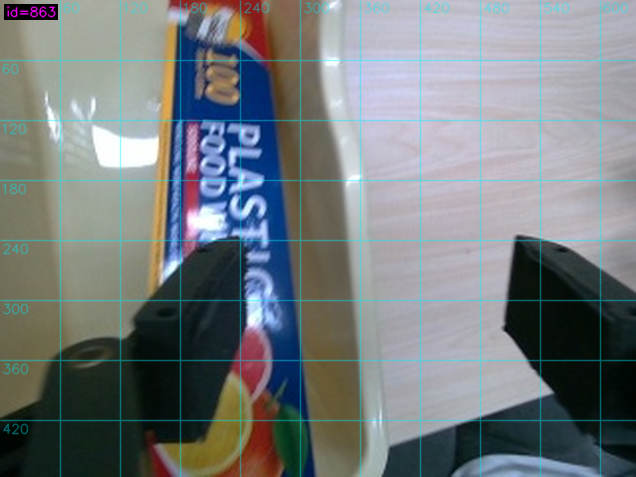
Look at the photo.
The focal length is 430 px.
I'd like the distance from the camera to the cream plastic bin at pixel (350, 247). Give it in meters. About 0.167 m.
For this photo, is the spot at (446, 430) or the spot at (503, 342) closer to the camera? The spot at (503, 342).
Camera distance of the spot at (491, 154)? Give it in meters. About 0.360 m.
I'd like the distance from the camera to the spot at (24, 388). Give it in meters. About 0.217 m.
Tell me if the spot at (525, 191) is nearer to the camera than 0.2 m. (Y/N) N.
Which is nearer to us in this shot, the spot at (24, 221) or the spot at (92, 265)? The spot at (24, 221).
